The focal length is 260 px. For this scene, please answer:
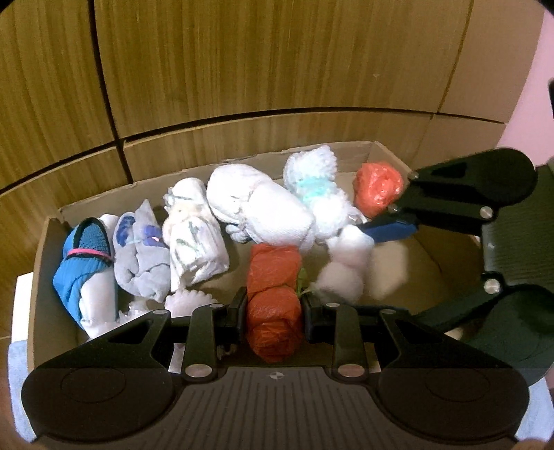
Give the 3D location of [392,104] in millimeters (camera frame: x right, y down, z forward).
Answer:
(119, -128, 220)

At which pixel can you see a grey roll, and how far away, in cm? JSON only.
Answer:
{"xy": [142, 256], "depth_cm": 15.2}

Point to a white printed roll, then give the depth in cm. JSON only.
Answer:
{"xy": [194, 235], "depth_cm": 15.4}

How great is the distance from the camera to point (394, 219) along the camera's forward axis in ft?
0.468

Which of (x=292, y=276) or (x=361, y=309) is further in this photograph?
(x=292, y=276)

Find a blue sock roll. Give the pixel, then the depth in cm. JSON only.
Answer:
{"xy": [85, 263], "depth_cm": 13.1}

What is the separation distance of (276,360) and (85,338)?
136mm

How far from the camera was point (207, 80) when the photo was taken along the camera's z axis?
148 mm

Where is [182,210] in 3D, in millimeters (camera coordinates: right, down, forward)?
(-62, -14, 167)

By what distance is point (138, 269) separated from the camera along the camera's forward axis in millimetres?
150

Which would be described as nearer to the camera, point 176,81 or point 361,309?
point 361,309

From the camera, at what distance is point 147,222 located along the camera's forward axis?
0.553ft

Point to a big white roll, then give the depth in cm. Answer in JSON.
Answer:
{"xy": [259, 207], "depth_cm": 16.4}

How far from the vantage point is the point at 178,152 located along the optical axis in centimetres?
18.2

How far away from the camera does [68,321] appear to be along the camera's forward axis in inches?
5.08

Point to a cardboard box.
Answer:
(45, 263)

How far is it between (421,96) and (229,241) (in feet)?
0.824

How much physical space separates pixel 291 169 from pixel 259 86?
7.4cm

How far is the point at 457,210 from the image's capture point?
0.361 ft

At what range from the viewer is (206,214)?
17.1 cm

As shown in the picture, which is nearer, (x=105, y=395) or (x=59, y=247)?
(x=105, y=395)

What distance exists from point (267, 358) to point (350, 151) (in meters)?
0.203
